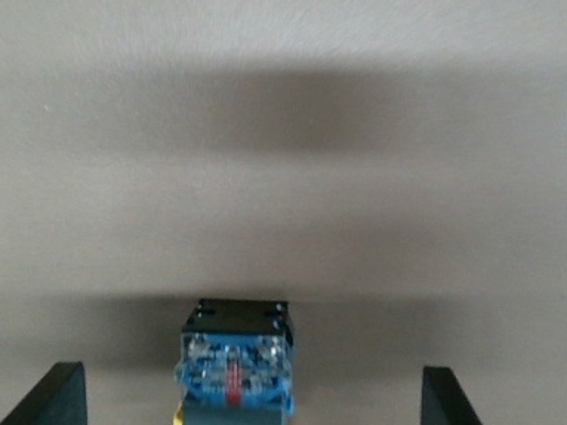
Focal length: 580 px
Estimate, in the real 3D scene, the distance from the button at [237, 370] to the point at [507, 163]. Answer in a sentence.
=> That's roughly 4.3 in.
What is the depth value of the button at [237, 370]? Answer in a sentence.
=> The depth is 7.1 in.
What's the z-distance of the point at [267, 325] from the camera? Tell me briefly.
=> Close to 7.3 in.
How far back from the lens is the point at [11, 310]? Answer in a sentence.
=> That's 8.3 in.
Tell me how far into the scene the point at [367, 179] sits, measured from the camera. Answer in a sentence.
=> I'd say 7.6 in.
